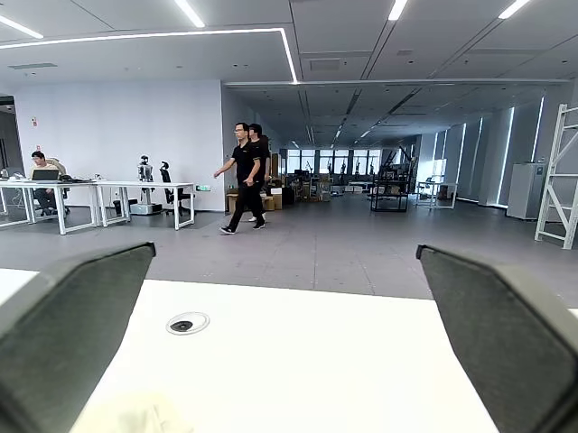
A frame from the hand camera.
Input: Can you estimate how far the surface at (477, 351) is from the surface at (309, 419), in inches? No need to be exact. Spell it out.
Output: nine inches
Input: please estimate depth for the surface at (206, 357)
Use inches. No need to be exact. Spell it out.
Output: thirteen inches
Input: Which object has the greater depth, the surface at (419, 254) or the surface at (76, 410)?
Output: the surface at (419, 254)
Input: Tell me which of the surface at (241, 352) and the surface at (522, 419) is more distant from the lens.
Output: the surface at (241, 352)
